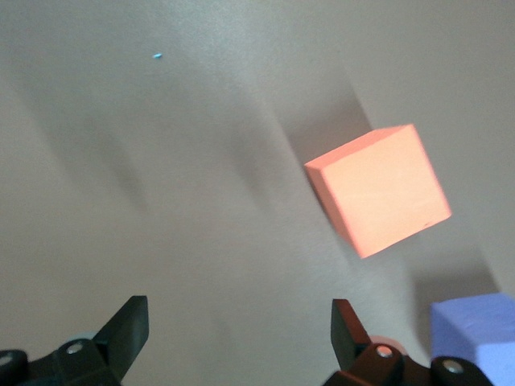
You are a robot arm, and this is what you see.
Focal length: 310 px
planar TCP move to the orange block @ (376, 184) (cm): right 8.2 / up 6.7
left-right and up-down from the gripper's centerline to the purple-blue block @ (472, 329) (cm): right 16.2 / down 3.7
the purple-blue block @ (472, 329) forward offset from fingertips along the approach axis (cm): 5.3
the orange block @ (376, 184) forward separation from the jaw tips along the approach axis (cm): 3.4
